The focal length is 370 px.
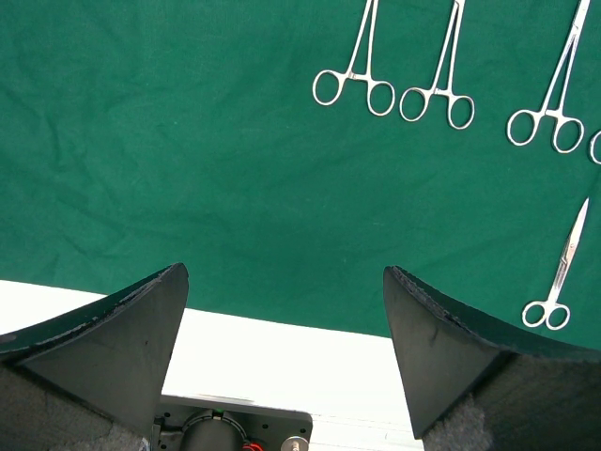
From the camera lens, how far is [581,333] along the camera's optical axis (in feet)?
1.244

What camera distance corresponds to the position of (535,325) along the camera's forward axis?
1.221 ft

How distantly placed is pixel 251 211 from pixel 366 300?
0.140 m

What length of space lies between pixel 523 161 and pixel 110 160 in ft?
1.196

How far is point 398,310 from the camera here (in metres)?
0.129

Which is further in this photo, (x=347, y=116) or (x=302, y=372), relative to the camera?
(x=302, y=372)

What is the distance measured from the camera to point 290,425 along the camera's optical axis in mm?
383

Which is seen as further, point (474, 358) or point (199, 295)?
point (199, 295)

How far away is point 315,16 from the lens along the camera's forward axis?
29.4cm

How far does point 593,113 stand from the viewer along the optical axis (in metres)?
0.324

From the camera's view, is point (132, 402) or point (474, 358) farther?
point (132, 402)

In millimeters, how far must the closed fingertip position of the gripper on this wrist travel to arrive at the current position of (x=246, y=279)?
203

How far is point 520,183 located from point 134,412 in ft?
1.166

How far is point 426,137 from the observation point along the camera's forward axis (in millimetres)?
322

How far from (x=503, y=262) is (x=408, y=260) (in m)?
0.094

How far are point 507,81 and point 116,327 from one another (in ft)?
1.150

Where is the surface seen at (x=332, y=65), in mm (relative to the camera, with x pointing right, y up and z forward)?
(28, 136, 303)

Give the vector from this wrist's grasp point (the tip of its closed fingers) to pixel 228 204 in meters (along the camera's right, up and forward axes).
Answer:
(-0.057, 0.040, 0.177)

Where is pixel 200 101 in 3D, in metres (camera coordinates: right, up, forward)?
(-0.081, 0.107, 0.304)

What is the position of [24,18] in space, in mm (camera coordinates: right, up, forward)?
(-212, 163, 283)

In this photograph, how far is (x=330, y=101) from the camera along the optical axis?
1.017ft

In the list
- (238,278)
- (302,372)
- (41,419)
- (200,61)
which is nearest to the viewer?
(41,419)

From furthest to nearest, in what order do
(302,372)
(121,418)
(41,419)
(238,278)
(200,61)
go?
(302,372) > (238,278) > (200,61) > (121,418) > (41,419)

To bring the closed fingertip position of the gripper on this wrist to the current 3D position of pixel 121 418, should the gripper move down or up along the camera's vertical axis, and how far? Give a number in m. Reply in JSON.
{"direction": "down", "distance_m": 0.032}

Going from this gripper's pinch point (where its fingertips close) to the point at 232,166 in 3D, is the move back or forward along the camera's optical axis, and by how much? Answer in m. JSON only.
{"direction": "forward", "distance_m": 0.170}

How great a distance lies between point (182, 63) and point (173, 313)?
0.238 metres

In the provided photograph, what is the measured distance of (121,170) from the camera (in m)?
0.314
